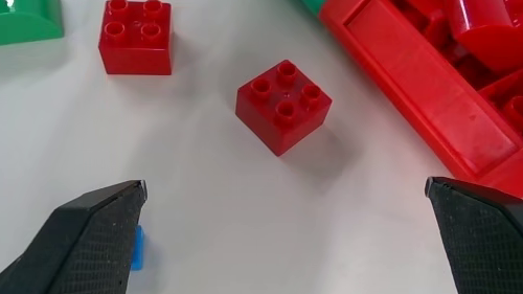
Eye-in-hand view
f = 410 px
How far back from the lens is the red block at x=280, y=106?

It's 0.182 m away.

To grasp the red block at x=280, y=106, what opening width is needed?

Looks like 0.036 m.

